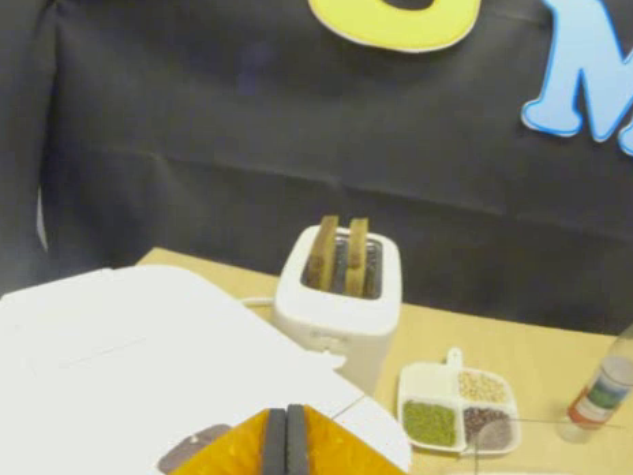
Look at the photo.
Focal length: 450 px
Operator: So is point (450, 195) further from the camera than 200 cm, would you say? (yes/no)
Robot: no
